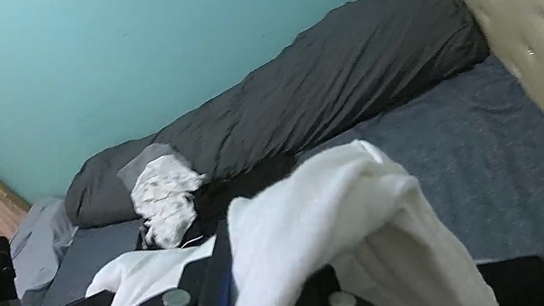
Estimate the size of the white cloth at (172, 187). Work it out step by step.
Real size ~ 22.9 cm
Opposite edges: (148, 228), (186, 165)
Size in the image = sqrt((186 - 148)**2 + (228 - 165)**2) = 74 px
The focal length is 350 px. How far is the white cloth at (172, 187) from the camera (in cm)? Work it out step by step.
Distance = focal length * real size / size in the image = 350 * 22.9 / 74 = 108.3 cm
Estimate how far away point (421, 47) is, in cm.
66.2
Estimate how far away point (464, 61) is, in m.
0.652
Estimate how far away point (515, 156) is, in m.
0.455
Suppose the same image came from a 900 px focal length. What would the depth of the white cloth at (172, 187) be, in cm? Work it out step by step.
Distance = focal length * real size / size in the image = 900 * 22.9 / 74 = 278.5 cm
